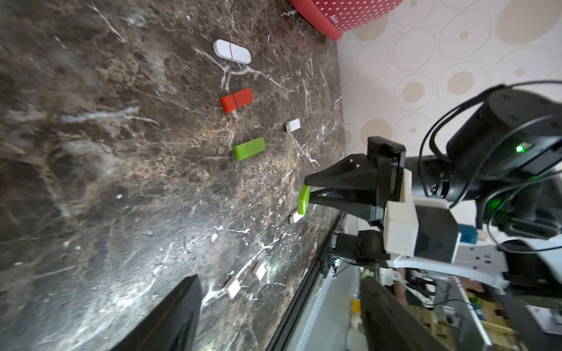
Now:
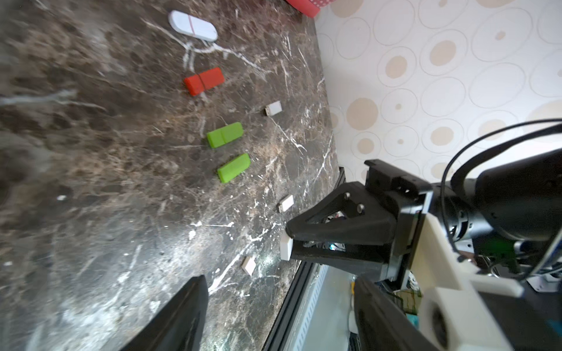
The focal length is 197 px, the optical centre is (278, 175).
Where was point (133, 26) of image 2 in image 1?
[185, 53]
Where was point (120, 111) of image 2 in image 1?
[169, 125]
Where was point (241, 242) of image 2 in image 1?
[254, 248]
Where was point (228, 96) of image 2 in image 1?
[255, 113]
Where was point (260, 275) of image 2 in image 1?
[268, 281]
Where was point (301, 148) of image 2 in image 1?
[315, 163]
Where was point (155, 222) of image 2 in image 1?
[186, 223]
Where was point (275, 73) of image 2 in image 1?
[297, 92]
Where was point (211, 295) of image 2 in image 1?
[224, 295]
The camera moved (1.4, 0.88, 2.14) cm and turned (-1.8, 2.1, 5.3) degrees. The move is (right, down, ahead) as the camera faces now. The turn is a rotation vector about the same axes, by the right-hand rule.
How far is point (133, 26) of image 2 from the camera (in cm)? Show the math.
Same point in image 1: (185, 53)
Lens distortion: small, but non-square pixels can throw off triangulation
Depth by eye: about 17.3 cm
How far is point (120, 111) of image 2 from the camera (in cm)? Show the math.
Same point in image 1: (169, 125)
Lens distortion: small
Without the rotation = (169, 125) rotated by (1.8, -2.1, -5.3) degrees = (154, 128)
Parallax in x = 154 - 120 = 34 px
Pixels from centre = 154 - 278 = -124 px
Depth = (focal length * move right - pixels from centre * move ahead) / parallax = (197 * 1.4 - (-124) * 2.14) / 34 = (275.8 - (-265.36)) / 34 = 541.16 / 34 = 15.9 cm
